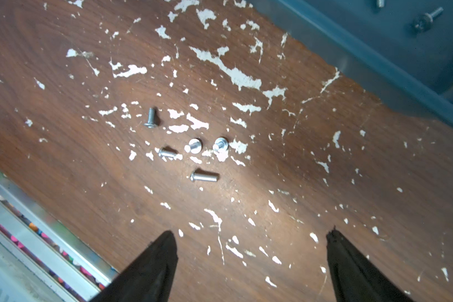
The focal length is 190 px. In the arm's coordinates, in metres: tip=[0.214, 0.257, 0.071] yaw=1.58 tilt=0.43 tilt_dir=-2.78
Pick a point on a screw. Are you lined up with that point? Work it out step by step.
Screw: at (422, 23)
Spot straight below the gripper: (262, 195)
Offset right in the picture ≈ 0.109 m
Offset up in the picture ≈ 0.122 m
Picture right, in the arm's axes = (cos(yaw), sin(yaw)) = (cos(1.58), sin(1.58)) = (-0.009, 1.000)
Picture up, in the arm's axes = (-sin(yaw), cos(yaw)) = (-1.000, -0.009)
Move = offset right * picture right + offset up * picture up = 0.109 * (-0.009, 1.000) + 0.122 * (-1.000, -0.009) = (-0.123, 0.108) m
Goal = tip + move = (0.214, 0.257) + (-0.123, 0.108) = (0.091, 0.365) m
Length of the move = sqrt((-0.123)^2 + 0.108^2) = 0.164 m
Lined up (within 0.02 m)? 0.164 >= 0.02, so no
